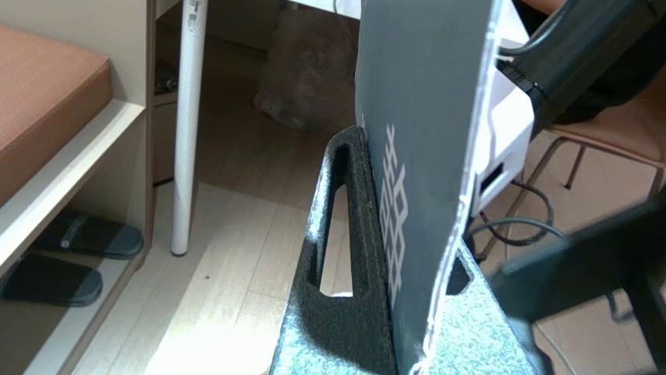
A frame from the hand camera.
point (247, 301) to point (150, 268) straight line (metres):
0.231
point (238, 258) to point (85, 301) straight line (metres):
0.365
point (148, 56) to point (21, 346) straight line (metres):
0.547
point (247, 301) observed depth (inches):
44.9
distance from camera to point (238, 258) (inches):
48.1
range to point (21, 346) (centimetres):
86.5
